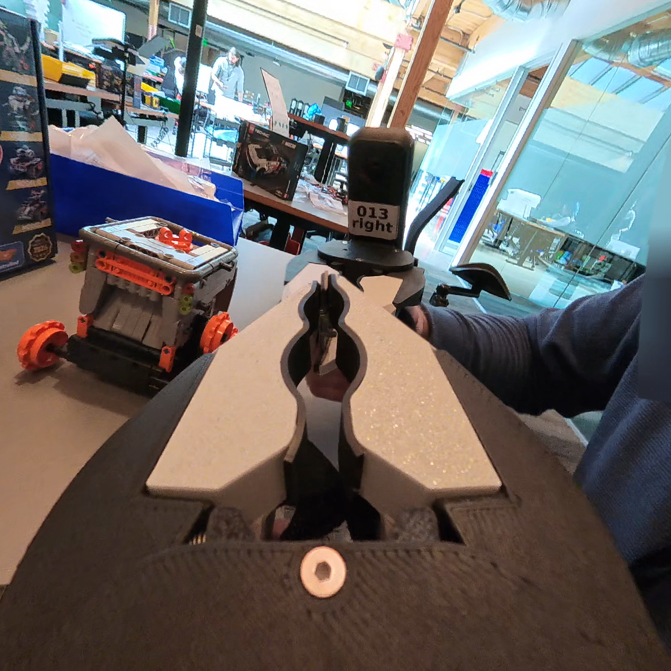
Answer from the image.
**Question:** Tell me the distance from the viewpoint to the spot at (295, 530). I need it in meters. A rough figure will do. Number only.
**Answer:** 0.22

**Question:** The spot at (494, 347) is how far from the camera (meters)? A rough figure will do. Number only.
**Answer:** 0.40

**Question:** Which is the more distant of the spot at (544, 404) and the spot at (491, 612)?
**Answer:** spot at (544, 404)

**Question:** Let me know the depth of the spot at (524, 130). I need it in meters. A rough figure will do. Number only.
**Answer:** 3.76

**Question:** Report the depth value at the spot at (95, 92). I need it in meters. A rough figure will do. Number only.
**Answer:** 2.16

